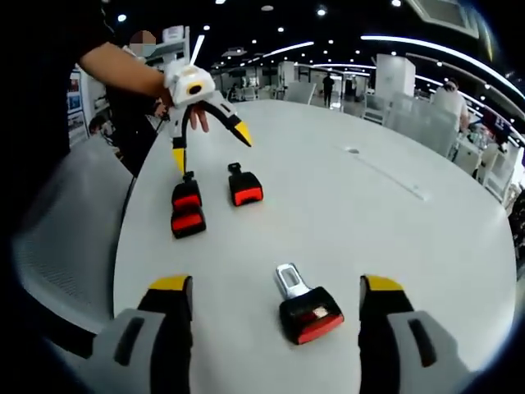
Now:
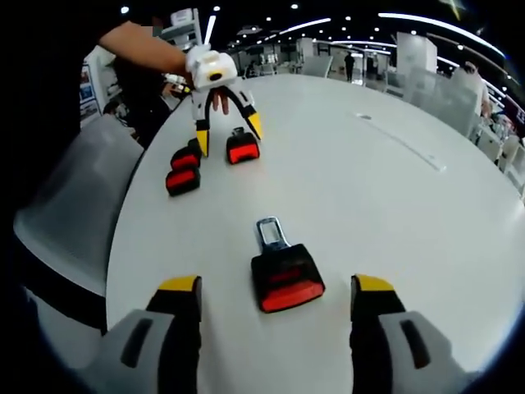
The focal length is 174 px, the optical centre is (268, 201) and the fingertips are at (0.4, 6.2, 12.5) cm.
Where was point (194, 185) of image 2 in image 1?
[201, 228]
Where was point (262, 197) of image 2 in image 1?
[272, 241]
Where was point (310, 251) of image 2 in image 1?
[328, 291]
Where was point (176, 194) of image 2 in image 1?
[182, 236]
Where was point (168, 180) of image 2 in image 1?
[173, 222]
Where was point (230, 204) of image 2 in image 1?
[242, 249]
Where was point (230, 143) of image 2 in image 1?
[233, 184]
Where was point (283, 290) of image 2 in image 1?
[312, 325]
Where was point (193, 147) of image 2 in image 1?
[191, 184]
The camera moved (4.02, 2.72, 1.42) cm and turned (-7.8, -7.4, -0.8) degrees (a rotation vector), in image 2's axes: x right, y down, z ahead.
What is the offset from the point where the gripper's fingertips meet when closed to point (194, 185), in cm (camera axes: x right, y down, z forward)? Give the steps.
Match in image 1: (201, 228)
Lens distortion: small
Corrected for the turn = (201, 228) rotated by (7.8, 7.4, 0.8) degrees = (226, 203)
Disparity in x = 226 - 194 = 32 px
Pixels from centre = 226 - 268 = -42 px
Depth = (focal length * move right - pixels from centre * move ahead) / disparity = (174 * 4.02 - (-42) * 1.42) / 32 = (699.48 - (-59.64)) / 32 = 759.12 / 32 = 23.7 cm
Right of the camera ≈ -10.7 cm
Down from the camera ≈ -2.5 cm
Offset = (right, down, depth) - fingertips = (-10.7, -2.5, 23.7) - (0.4, 6.2, 12.5) = (-11.1, -8.7, 11.2) cm
Is that point where the fingertips would close? no
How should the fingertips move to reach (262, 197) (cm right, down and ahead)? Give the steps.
Match in image 1: (272, 241)
Lens distortion: small
Corrected for the turn = (272, 241) rotated by (7.8, 7.4, 0.8) degrees = (294, 217)
Disparity in x = 294 - 262 = 32 px
Pixels from centre = 294 - 268 = 26 px
Depth = (focal length * move right - pixels from centre * move ahead) / disparity = (174 * 4.02 - 26 * 1.42) / 32 = (699.48 - 36.92) / 32 = 662.56 / 32 = 20.7 cm
Right of the camera = (x - centre x) * depth / focal length = (262 - 268) * 20.7 / 174 = -0.7 cm
Down from the camera = (y - centre y) * depth / focal length = (197 - 201) * 20.7 / 174 = -0.5 cm
Offset = (right, down, depth) - fingertips = (-0.7, -0.5, 20.7) - (0.4, 6.2, 12.5) = (-1.1, -6.7, 8.2) cm
Is that point where the fingertips would close? no
